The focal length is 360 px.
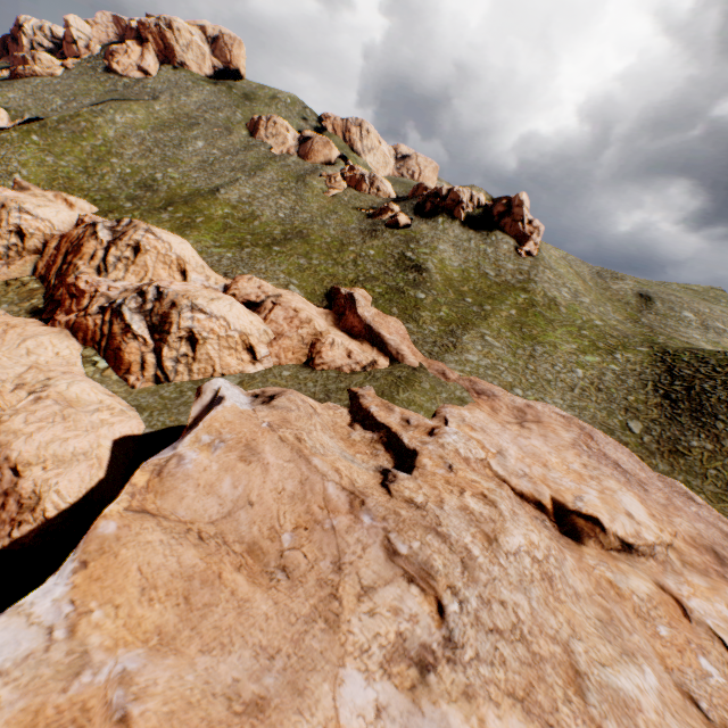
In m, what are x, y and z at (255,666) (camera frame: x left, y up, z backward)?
(3.20, -8.89, -10.71)

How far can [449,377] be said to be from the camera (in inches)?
1335

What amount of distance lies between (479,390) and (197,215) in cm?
5321

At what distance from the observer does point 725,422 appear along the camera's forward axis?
31.3 m

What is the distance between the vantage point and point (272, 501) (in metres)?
16.6

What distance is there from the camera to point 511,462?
944 inches

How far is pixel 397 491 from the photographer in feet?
57.1

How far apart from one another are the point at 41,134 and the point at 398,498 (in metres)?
89.6

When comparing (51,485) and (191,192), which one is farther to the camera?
(191,192)

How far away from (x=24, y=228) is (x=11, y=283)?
8.84m

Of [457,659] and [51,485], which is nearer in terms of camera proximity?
[457,659]

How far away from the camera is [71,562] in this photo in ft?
39.7

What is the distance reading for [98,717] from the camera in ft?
29.0

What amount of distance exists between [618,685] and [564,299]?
4923 cm

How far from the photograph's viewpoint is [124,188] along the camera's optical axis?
63.7 meters

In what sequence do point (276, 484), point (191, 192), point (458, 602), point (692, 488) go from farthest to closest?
point (191, 192)
point (692, 488)
point (276, 484)
point (458, 602)

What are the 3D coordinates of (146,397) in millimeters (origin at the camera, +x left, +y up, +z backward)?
(17168, -2645, -28688)

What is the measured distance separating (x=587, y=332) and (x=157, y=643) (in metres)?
50.7

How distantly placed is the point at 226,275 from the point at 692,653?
5000cm

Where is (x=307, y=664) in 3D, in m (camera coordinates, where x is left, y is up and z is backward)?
(1.70, -9.07, -10.98)

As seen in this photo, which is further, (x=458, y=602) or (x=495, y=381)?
(x=495, y=381)

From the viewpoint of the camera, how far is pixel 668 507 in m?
23.4

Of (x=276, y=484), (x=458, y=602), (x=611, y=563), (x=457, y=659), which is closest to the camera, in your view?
(x=457, y=659)
